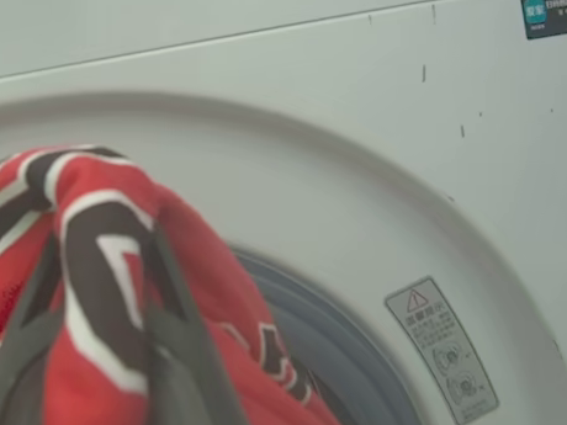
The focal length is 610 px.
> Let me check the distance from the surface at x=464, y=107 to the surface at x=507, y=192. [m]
0.046
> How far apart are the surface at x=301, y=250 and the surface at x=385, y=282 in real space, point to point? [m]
0.047
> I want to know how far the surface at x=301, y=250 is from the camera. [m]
0.300
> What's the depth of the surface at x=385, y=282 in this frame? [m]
0.320
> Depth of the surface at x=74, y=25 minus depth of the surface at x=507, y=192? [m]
-0.087
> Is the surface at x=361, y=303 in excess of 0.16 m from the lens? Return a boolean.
True
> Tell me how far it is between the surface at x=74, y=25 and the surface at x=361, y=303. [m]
0.189
